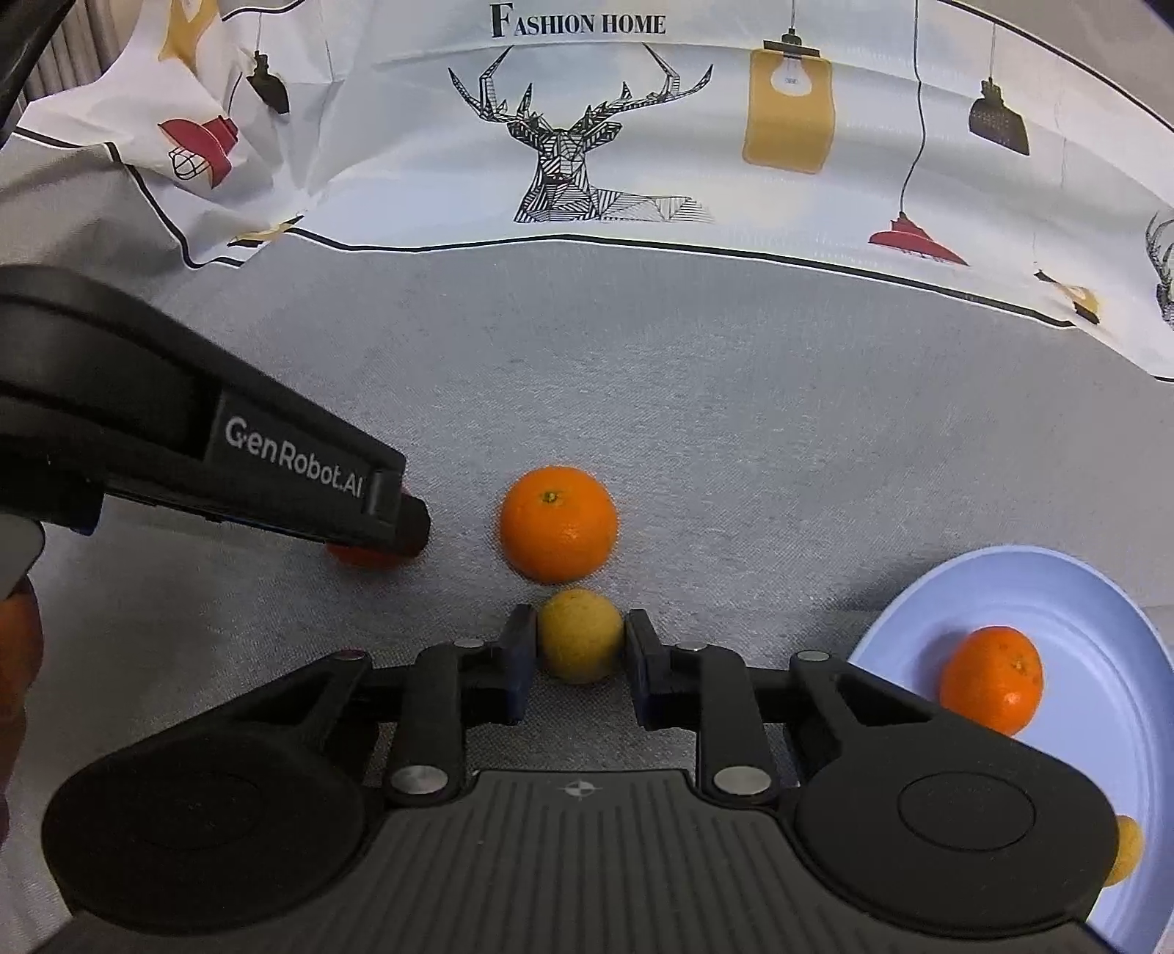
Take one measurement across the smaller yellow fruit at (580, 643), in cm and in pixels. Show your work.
Real size ~ 2.4 cm
Opposite edges: (580, 588), (580, 683)
Size in the image = 683 - 588 = 95 px
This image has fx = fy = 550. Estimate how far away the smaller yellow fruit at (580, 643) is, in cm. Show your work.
Depth = focal length * real size / size in the image = 550 * 2.4 / 95 = 13.9 cm
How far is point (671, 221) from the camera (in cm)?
30.9
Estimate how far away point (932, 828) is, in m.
0.042
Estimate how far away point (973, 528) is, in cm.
18.5
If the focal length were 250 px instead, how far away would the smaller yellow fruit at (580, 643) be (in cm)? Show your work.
Depth = focal length * real size / size in the image = 250 * 2.4 / 95 = 6.3 cm
